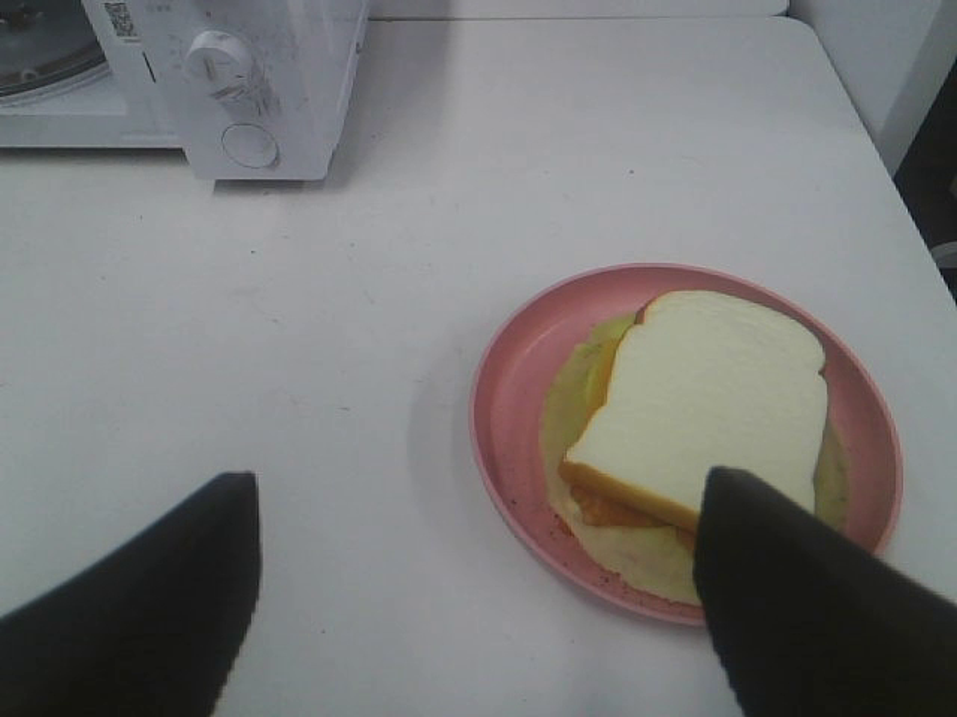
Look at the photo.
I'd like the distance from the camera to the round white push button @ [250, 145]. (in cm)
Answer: 49.8
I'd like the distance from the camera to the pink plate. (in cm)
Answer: 43.1
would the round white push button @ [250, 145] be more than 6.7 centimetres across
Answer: no
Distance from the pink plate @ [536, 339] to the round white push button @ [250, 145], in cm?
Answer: 23.5
